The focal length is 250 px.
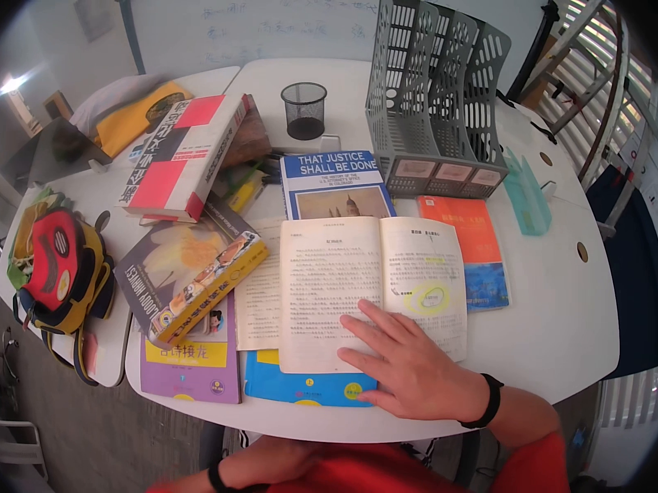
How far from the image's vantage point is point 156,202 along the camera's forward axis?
0.987 ft

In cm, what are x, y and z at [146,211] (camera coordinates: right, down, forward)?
(-27.1, -5.5, 30.2)

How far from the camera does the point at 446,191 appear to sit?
424 mm

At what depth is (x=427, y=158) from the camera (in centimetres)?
35.3

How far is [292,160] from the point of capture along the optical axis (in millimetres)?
419

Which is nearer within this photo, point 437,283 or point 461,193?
point 437,283

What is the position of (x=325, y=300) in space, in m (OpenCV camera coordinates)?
(-0.004, 0.069, 0.316)

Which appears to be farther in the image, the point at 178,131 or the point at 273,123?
the point at 273,123

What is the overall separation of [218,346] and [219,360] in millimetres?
19

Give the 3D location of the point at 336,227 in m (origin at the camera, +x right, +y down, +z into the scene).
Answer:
(0.010, -0.025, 0.334)

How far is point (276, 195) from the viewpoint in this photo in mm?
445

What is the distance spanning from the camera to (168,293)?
28.5 cm

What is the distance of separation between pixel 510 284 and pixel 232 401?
1.581 ft

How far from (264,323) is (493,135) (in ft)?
1.768

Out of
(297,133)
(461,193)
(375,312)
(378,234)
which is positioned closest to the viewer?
(375,312)

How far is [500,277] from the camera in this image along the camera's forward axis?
365 millimetres

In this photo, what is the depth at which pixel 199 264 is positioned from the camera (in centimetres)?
30.7

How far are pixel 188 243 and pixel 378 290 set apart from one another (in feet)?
0.892

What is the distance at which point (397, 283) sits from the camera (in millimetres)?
321

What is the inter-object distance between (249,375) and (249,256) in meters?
0.165

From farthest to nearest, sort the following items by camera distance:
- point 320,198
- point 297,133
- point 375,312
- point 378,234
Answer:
point 297,133
point 320,198
point 378,234
point 375,312

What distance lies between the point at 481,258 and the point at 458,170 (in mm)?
159

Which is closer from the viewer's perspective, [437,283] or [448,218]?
[437,283]
